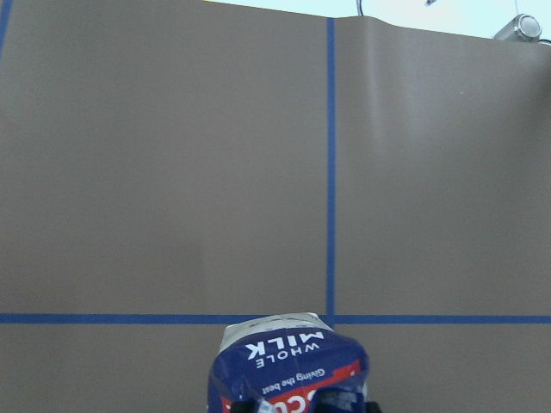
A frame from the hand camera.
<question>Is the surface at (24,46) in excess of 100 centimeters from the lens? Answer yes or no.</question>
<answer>no</answer>
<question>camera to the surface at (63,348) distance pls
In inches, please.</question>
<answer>15.7 inches</answer>
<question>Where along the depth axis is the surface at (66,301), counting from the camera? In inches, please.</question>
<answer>16.1 inches</answer>
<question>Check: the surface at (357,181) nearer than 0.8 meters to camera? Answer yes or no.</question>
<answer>yes</answer>
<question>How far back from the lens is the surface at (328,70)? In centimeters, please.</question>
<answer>52.1 centimeters</answer>
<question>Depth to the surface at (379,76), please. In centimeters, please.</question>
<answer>53.4 centimeters</answer>
